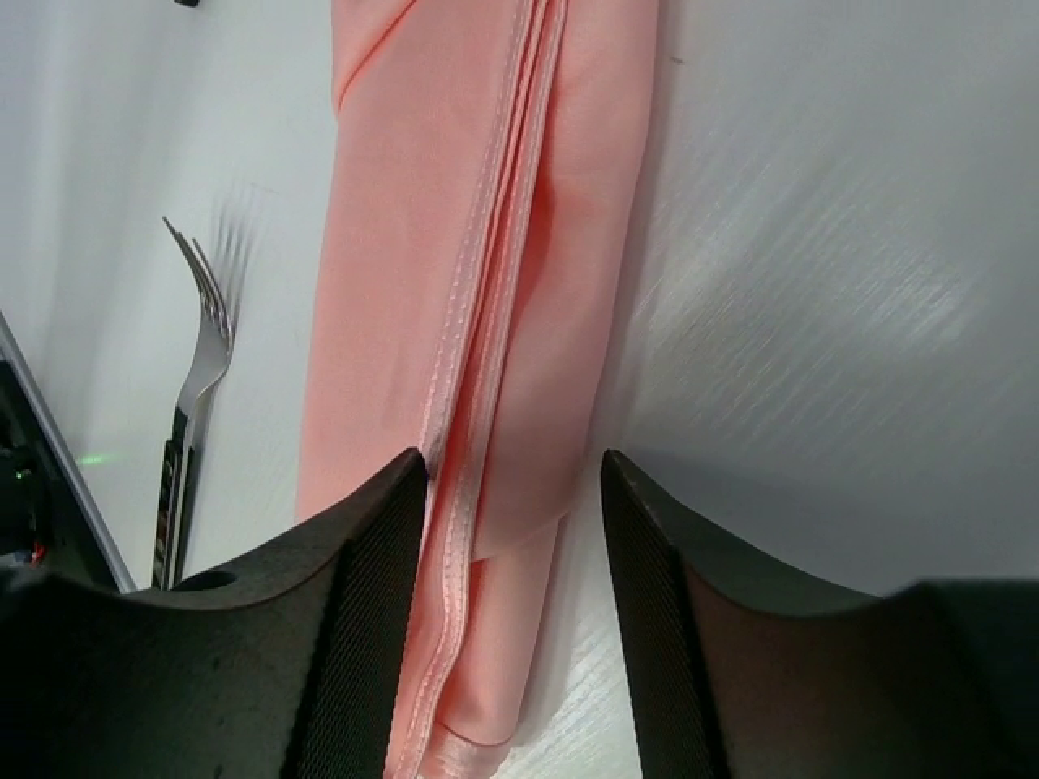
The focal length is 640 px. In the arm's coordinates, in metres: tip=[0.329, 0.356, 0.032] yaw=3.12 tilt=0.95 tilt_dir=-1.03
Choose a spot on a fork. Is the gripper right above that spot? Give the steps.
Fork: pixel (218, 312)
Where the gripper would land: (510, 465)
Error right in the picture ≈ -0.156 m
Error up in the picture ≈ 0.036 m
Picture right, in the arm's axes = (cos(yaw), sin(yaw)) = (cos(3.12), sin(3.12)) = (-1.000, 0.022)
Picture up, in the arm's axes = (-sin(yaw), cos(yaw)) = (-0.022, -1.000)
Move = error right × picture right + error up × picture up = -0.156 × (-1.000, 0.022) + 0.036 × (-0.022, -1.000) = (0.155, -0.039) m
Goal = tip + move = (0.329, 0.356) + (0.155, -0.039) = (0.484, 0.317) m
Distance to move = √(0.155² + (-0.039)²) = 0.160 m
Lined up (within 0.02 m)? 0.160 ≥ 0.02, so no
